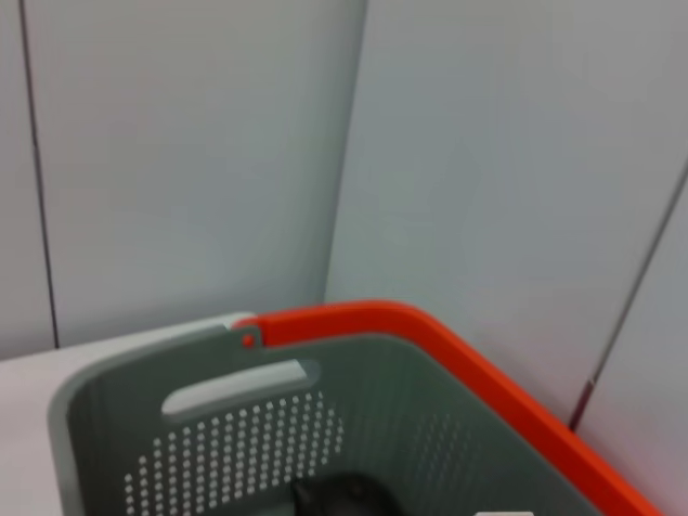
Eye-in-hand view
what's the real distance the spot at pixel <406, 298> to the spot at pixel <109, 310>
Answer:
~30.7 centimeters
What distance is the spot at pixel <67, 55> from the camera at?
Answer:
~54.5 centimeters
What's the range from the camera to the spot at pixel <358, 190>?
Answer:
~72.2 centimeters
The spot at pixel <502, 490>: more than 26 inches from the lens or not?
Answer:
no
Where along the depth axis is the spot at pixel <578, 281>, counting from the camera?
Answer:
~45.3 centimeters
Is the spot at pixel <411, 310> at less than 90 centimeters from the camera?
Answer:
yes
